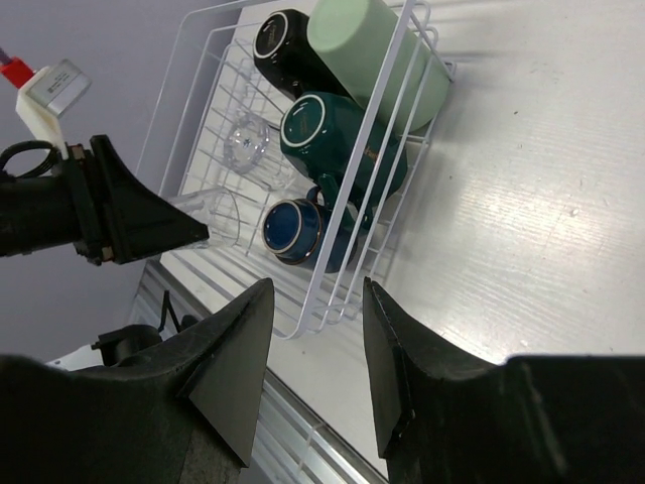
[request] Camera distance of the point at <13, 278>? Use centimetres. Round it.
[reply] 62 cm.
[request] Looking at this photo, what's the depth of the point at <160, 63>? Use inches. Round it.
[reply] Around 26 in.
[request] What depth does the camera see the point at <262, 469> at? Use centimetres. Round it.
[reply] I'd estimate 47 cm.
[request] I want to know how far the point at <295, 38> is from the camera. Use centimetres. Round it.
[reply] The camera is 37 cm from the point at <295, 38>.
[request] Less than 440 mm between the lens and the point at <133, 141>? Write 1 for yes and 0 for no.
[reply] 0
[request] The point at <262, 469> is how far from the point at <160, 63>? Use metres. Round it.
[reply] That's roughly 0.64 m.
